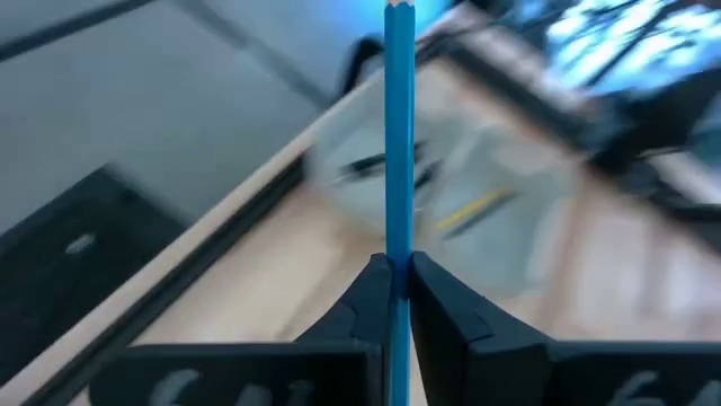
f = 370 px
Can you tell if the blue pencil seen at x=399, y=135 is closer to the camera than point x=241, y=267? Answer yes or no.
yes
